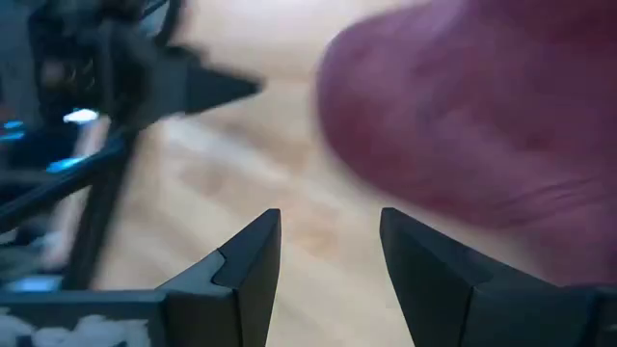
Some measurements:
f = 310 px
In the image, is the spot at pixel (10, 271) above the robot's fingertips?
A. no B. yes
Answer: A.
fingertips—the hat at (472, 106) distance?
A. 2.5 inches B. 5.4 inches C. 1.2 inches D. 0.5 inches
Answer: B.
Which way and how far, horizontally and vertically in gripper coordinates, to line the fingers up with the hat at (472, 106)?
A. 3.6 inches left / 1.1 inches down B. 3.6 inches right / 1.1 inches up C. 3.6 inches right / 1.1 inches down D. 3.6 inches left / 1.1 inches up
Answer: B.
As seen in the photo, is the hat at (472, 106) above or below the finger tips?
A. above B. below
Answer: A.
